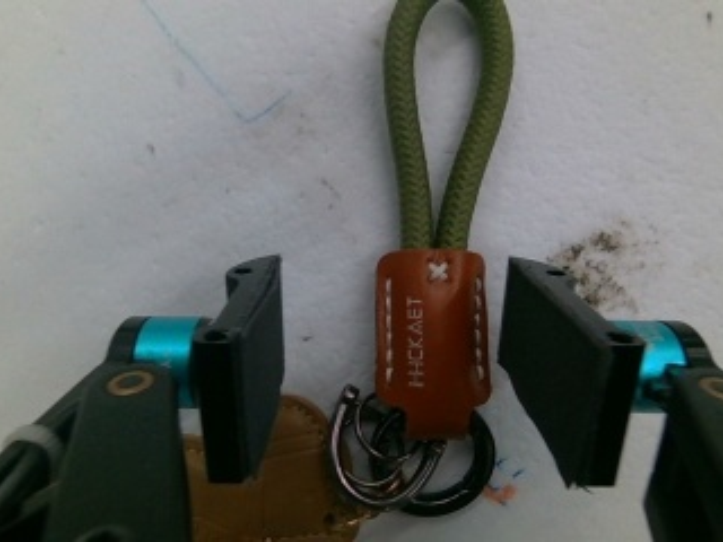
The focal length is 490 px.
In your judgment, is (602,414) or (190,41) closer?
(602,414)

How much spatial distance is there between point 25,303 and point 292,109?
0.08 metres

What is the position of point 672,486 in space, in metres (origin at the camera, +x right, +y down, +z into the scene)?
(0.041, 0.029, 0.066)

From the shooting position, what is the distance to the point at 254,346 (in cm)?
7.3

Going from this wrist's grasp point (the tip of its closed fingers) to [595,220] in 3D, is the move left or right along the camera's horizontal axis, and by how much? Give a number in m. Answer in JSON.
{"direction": "right", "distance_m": 0.049}

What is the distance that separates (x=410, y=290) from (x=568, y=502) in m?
0.06

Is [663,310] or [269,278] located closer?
[269,278]

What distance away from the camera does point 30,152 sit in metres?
0.12

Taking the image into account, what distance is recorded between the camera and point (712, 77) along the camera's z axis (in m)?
0.12

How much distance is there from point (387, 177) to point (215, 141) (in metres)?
0.04

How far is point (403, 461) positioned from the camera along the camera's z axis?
0.357 ft

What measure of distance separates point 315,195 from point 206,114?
33 millimetres

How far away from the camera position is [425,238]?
10.9cm

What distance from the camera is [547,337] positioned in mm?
80

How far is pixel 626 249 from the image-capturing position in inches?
4.59

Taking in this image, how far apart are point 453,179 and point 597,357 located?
55mm

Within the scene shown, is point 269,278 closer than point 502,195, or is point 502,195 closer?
point 269,278

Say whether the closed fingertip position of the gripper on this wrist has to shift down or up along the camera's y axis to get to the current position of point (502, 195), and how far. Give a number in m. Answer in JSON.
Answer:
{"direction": "up", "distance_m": 0.025}

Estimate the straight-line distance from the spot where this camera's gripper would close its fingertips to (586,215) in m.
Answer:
0.05

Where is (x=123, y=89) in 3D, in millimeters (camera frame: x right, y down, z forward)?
(-58, -44, 116)

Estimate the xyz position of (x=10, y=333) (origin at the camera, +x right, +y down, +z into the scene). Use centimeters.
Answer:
(-8.3, 1.5, 11.2)

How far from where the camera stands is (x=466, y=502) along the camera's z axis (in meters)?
0.11

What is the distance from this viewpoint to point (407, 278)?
10.2cm

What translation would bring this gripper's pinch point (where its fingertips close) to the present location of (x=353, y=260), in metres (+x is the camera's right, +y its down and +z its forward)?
(-0.008, -0.010, 0.001)

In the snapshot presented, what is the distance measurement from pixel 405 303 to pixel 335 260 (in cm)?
2.2
